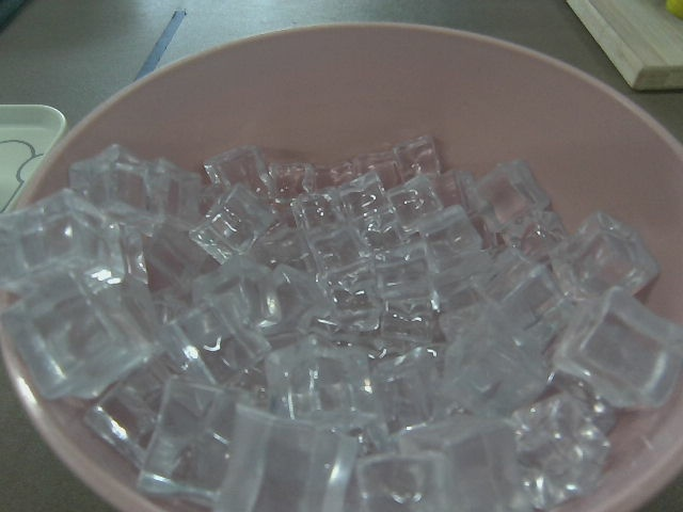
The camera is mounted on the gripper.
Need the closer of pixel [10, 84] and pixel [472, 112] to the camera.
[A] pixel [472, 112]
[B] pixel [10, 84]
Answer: [A]
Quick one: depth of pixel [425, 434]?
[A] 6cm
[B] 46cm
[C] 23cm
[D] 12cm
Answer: [D]
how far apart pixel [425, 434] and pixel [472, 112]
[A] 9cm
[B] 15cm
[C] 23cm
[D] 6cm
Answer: [B]
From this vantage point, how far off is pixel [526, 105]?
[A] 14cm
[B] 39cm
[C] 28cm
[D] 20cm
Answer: [D]
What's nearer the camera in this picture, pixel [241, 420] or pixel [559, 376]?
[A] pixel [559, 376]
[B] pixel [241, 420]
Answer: [B]
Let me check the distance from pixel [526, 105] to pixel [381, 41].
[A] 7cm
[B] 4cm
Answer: [A]
